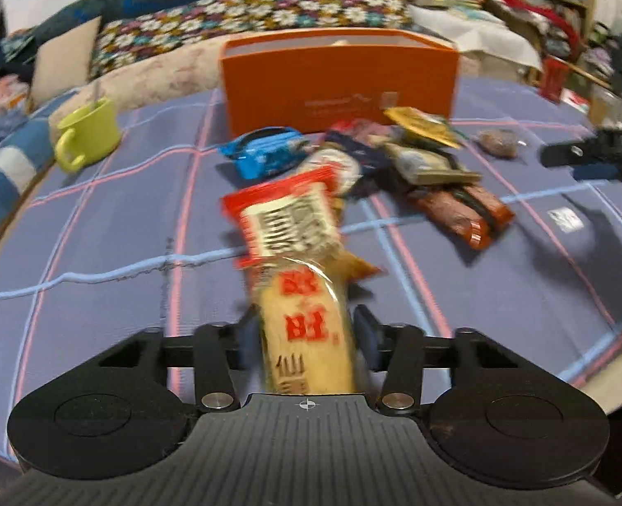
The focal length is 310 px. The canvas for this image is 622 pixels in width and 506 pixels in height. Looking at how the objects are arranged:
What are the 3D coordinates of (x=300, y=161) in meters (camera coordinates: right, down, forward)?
(-0.010, -0.087, 0.284)

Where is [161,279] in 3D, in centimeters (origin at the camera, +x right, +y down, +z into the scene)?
(-10.8, 2.0, 20.3)

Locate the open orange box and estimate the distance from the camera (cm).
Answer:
(340, 80), 29.3 cm

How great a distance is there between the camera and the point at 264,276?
145 millimetres

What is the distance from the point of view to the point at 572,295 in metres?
0.171

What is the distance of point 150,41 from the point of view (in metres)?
0.940

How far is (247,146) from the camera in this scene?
10.58 inches

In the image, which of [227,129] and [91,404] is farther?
[227,129]

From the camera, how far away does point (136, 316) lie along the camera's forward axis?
18.2 centimetres

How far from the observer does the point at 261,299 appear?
13.8 centimetres

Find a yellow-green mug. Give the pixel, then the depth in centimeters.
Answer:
(87, 132), 31.4 centimeters

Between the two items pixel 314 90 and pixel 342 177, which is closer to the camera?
pixel 342 177

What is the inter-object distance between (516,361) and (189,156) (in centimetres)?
34.9

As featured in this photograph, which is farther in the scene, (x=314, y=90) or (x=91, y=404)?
(x=314, y=90)

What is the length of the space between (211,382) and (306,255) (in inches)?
3.55

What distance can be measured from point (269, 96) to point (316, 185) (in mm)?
176

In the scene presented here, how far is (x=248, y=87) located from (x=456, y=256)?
254 mm

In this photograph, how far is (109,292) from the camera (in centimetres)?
19.8

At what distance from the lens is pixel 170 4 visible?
3.205 ft
